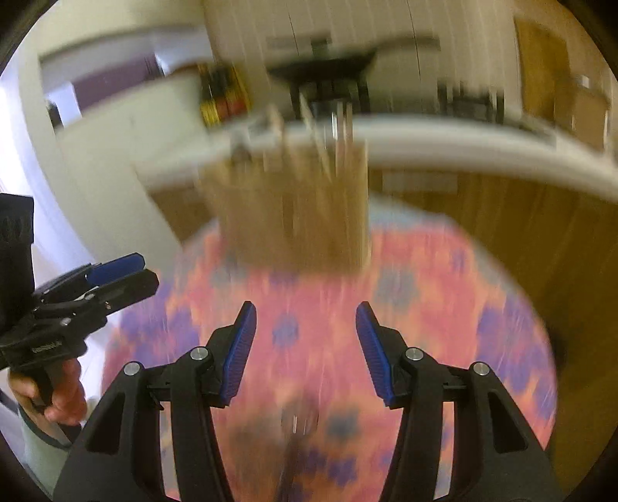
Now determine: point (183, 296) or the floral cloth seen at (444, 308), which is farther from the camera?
Point (183, 296).

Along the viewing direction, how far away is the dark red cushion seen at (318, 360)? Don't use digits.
No dark red cushion visible.

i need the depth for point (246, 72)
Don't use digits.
Seventy-eight centimetres.

